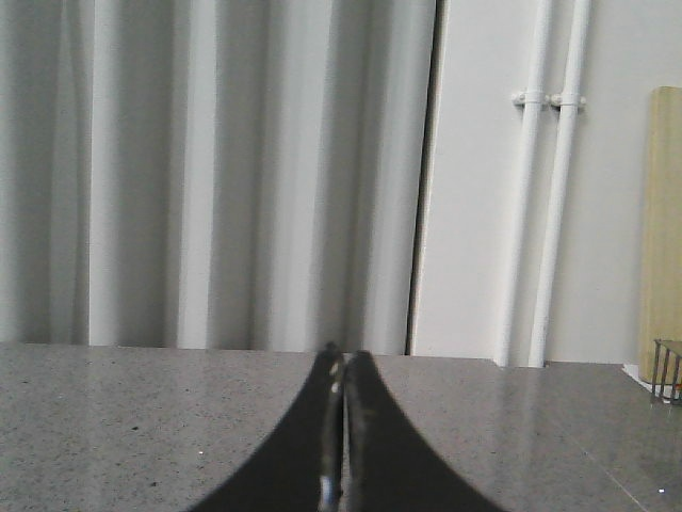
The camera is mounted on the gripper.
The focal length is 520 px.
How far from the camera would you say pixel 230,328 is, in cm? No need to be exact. 71
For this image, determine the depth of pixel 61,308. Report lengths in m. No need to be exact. 0.70
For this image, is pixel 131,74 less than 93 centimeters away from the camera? Yes
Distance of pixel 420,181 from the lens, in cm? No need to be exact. 70
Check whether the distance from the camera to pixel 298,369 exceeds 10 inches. Yes
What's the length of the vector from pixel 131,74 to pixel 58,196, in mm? 184
